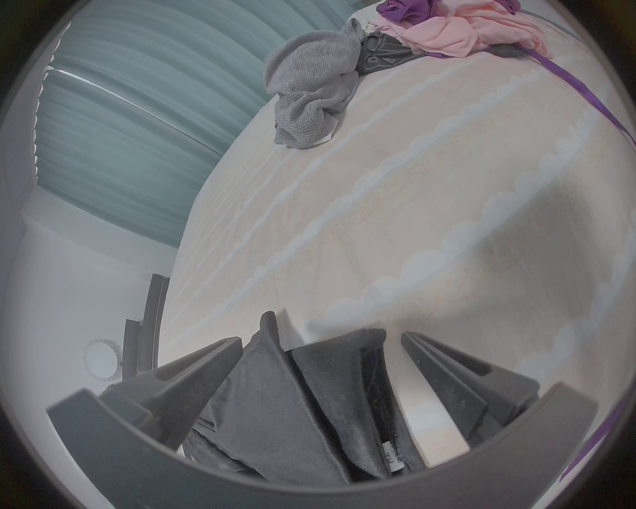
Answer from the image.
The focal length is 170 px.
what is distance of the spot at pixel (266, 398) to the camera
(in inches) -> It's about 4.6in away.
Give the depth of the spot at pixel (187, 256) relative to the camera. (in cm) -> About 56.4cm.
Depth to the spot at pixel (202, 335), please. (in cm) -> The camera is 24.9cm from the spot at pixel (202, 335).
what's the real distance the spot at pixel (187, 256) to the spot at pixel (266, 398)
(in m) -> That's roughly 0.646m.
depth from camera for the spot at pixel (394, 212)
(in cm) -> It's about 10.6cm away.
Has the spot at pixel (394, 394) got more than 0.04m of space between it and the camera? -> Yes.
